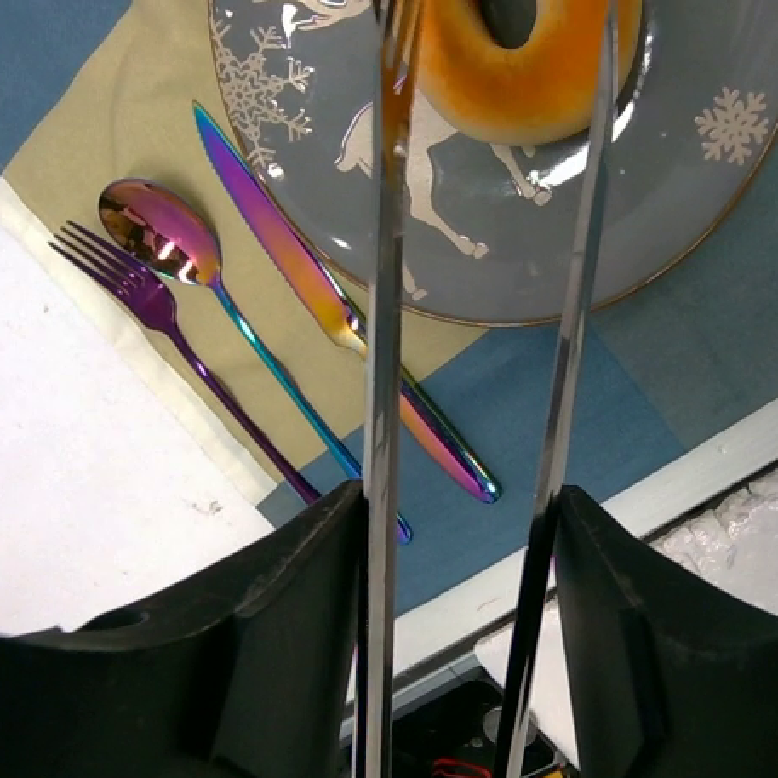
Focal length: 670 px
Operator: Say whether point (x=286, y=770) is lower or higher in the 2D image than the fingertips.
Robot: In the 2D image, point (x=286, y=770) appears lower than the fingertips.
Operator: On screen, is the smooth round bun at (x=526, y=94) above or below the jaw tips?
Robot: In the 2D image, the smooth round bun at (x=526, y=94) is above the jaw tips.
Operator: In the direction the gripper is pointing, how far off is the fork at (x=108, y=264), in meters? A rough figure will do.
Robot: 0.17 meters in the pointing direction.
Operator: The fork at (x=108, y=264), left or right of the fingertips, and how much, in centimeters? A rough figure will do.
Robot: I'd say 17 centimeters left.
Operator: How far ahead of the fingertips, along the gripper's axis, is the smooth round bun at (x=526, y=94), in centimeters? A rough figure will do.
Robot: It's 14 centimeters.
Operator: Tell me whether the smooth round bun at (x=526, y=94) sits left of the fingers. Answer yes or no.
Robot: No
